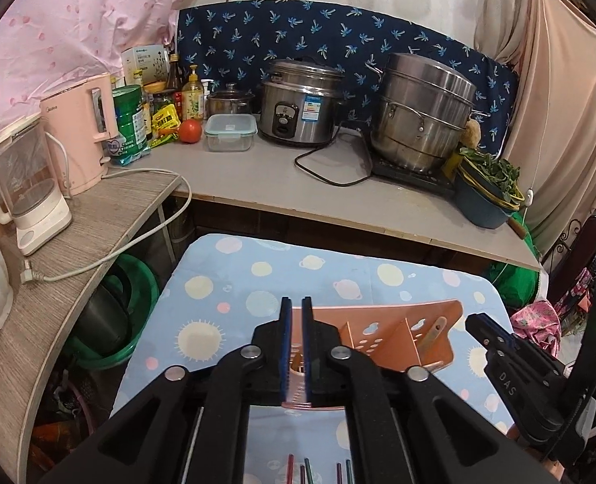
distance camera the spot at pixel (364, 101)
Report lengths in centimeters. Approximately 84.8 centimeters.
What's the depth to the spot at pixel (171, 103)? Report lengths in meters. Approximately 0.656 meters.
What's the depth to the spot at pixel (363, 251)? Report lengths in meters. Approximately 0.576 meters.
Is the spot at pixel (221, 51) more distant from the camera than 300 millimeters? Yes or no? Yes.
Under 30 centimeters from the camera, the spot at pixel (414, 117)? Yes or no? No.
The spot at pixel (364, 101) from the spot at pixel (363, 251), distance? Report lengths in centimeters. Approximately 64.9 centimeters.
